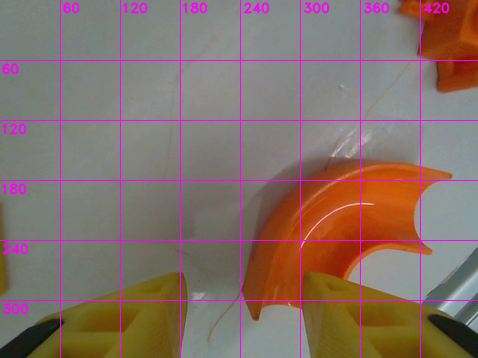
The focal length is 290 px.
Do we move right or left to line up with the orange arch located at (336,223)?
right
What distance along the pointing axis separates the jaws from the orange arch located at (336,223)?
2.2 centimetres
